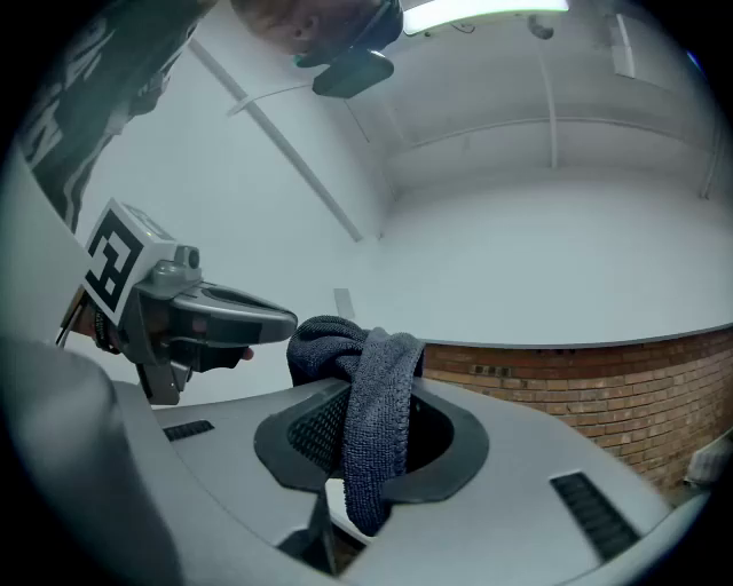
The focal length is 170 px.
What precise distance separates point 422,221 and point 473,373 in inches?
53.69

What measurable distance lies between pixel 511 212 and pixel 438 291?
35.07 inches

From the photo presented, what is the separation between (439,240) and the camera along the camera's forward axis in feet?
4.328

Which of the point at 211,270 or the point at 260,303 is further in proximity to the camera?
the point at 211,270

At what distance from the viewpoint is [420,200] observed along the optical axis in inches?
70.30

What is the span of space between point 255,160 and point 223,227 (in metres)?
0.455

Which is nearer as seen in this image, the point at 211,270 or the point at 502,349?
the point at 211,270

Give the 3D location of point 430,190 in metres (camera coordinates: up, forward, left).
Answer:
(1.189, 1.815, -0.687)

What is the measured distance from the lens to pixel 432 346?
105.6 cm

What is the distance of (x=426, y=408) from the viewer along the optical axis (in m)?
0.072

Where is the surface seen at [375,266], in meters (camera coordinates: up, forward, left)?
(0.227, 1.544, -0.031)

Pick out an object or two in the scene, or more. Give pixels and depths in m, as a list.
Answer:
- cloth [369,402]: 0.078 m

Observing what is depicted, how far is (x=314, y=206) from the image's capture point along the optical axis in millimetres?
1102

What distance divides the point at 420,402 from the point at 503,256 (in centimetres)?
121.8

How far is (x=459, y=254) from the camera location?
1.143 m

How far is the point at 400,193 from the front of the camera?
6.722 ft

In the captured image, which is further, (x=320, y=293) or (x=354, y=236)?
(x=354, y=236)

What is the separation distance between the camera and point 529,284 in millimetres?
762
